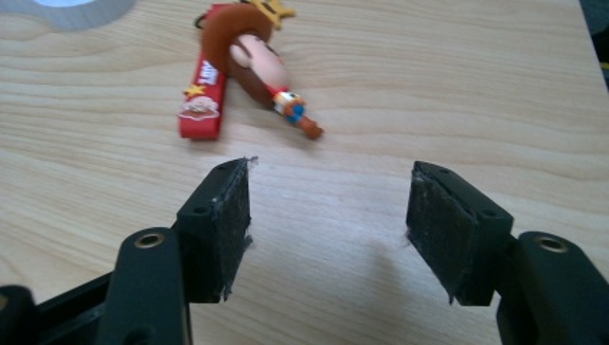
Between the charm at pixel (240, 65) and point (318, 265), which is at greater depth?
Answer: That would be the charm at pixel (240, 65).
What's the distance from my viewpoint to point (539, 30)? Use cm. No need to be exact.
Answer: 19cm from the camera.
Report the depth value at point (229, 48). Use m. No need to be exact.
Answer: I'd estimate 0.15m.
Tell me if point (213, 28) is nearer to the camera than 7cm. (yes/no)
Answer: no
